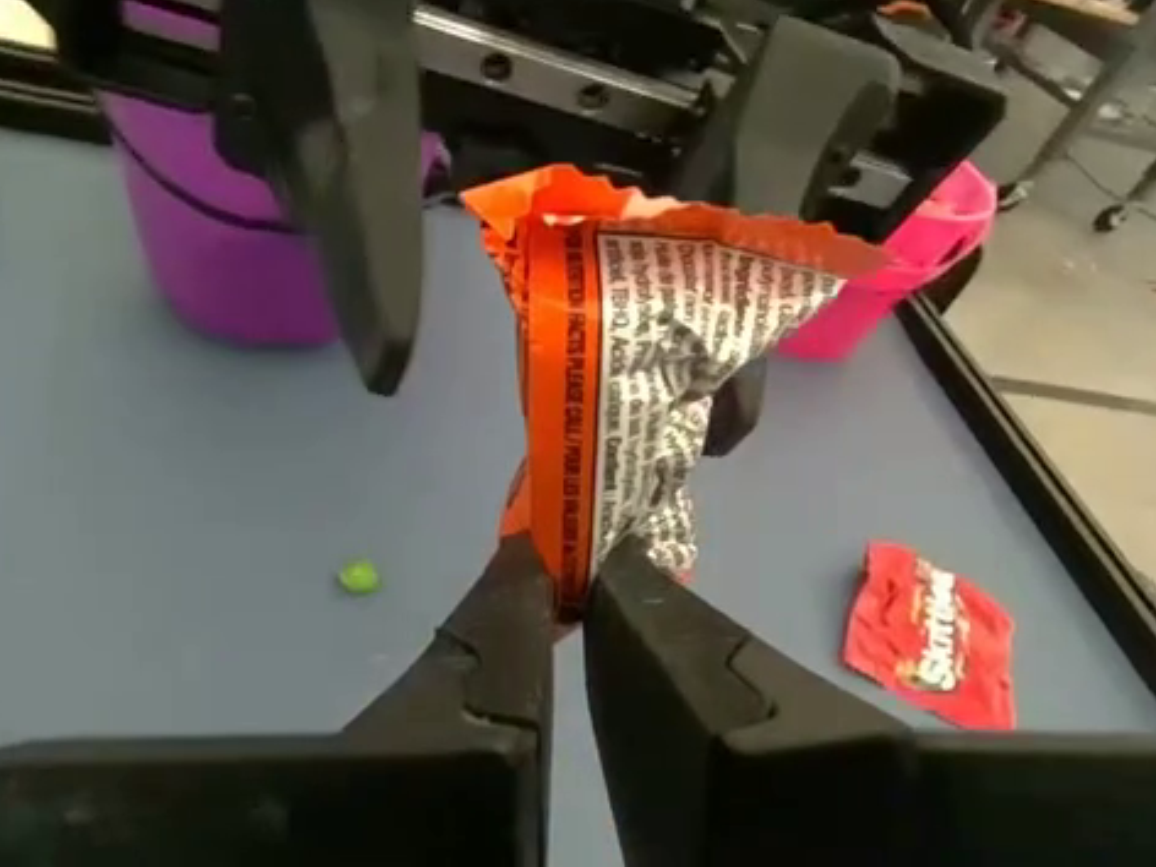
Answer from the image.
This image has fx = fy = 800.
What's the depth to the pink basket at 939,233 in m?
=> 0.422
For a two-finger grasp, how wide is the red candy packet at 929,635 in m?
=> 0.074
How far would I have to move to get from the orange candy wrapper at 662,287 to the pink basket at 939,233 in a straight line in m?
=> 0.404
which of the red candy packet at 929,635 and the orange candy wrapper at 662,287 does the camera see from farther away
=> red candy packet
